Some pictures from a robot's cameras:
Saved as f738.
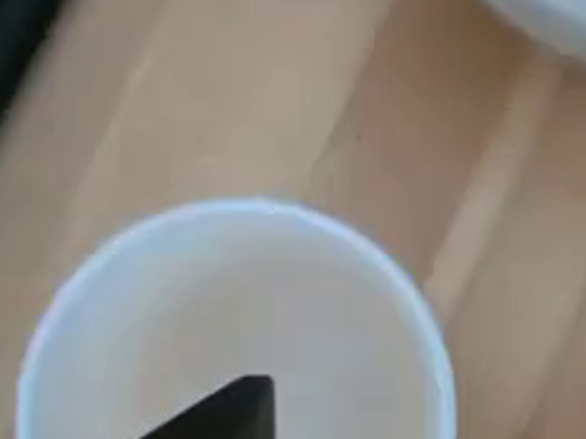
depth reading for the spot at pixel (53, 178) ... 258mm
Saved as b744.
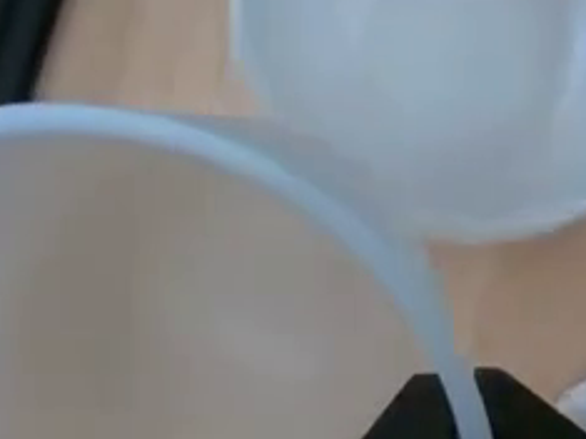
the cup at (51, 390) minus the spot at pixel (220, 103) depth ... -202mm
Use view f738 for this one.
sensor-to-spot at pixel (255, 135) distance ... 256mm
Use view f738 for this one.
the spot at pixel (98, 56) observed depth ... 267mm
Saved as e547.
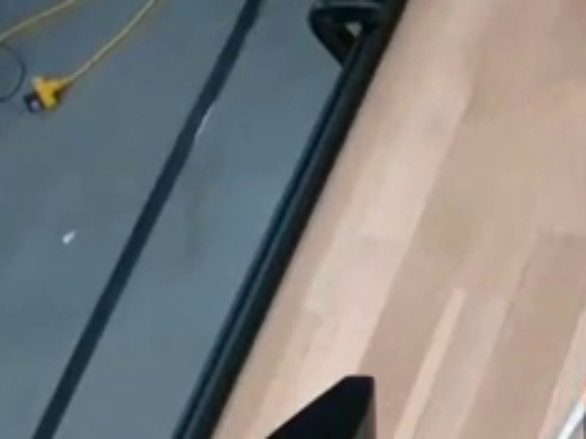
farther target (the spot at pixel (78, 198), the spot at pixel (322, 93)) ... the spot at pixel (78, 198)
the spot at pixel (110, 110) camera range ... 2660mm
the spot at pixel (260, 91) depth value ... 2295mm
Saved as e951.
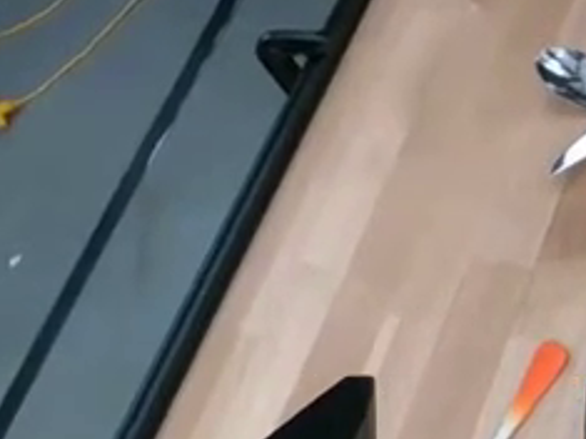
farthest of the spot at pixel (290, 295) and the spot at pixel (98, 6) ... the spot at pixel (98, 6)
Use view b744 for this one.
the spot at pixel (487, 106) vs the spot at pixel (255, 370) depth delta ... 176mm
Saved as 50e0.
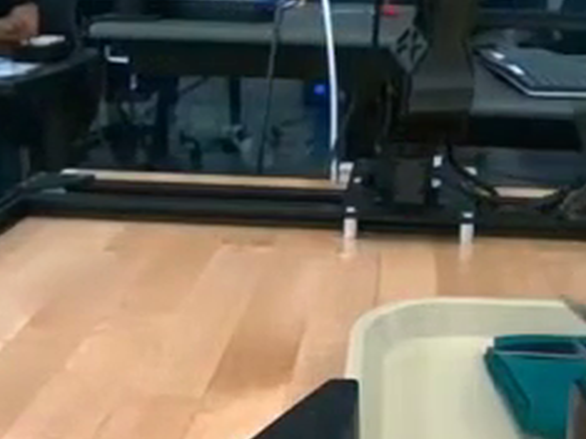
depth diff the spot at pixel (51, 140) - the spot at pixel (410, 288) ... 1544mm
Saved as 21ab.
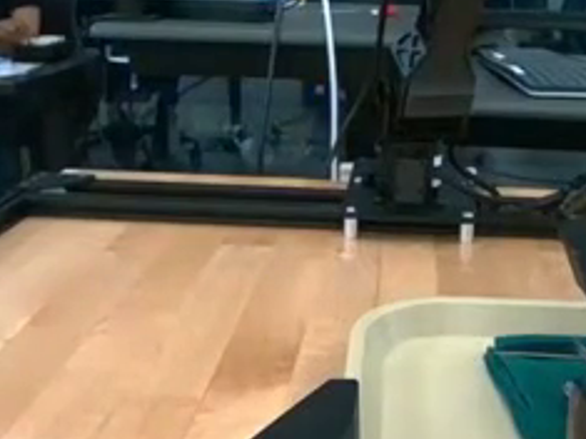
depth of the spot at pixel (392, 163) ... 745mm
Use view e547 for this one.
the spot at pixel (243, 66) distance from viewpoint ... 2395mm
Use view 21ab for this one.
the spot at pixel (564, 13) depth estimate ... 3261mm
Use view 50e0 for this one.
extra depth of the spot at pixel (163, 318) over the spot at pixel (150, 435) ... 144mm
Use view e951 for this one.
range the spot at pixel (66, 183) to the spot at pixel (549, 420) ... 2212mm
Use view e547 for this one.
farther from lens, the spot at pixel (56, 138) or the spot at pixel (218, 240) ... the spot at pixel (56, 138)
